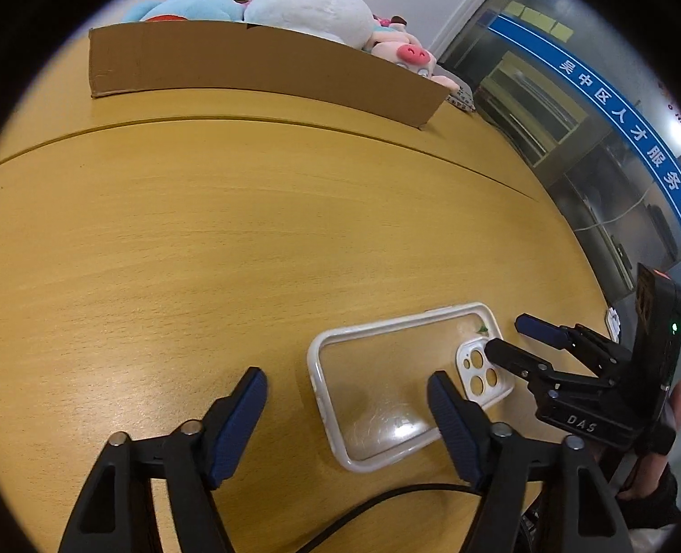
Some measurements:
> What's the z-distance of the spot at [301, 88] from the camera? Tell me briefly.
The distance between the lens and the spot at [301, 88] is 27.1 centimeters.
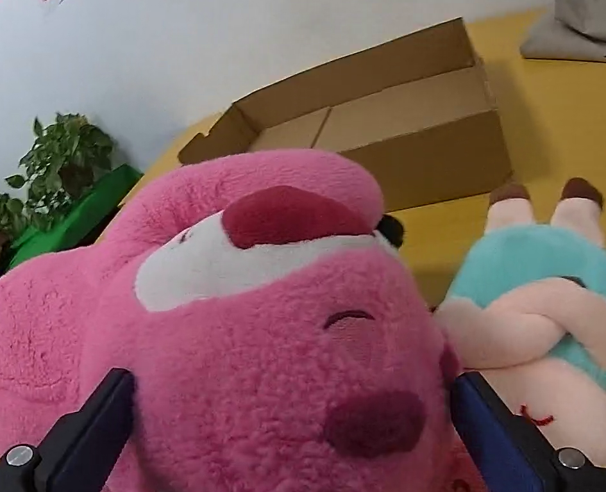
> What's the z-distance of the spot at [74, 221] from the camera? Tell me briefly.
The distance between the lens and the spot at [74, 221] is 119.8 centimeters.
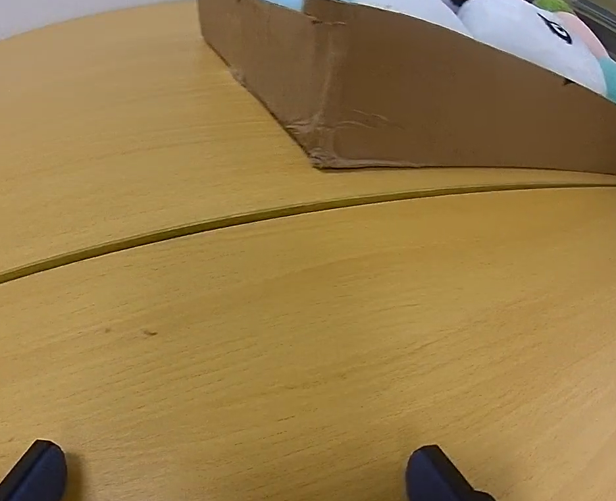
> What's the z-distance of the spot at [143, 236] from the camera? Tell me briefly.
The distance between the lens and the spot at [143, 236] is 17.3 centimeters.
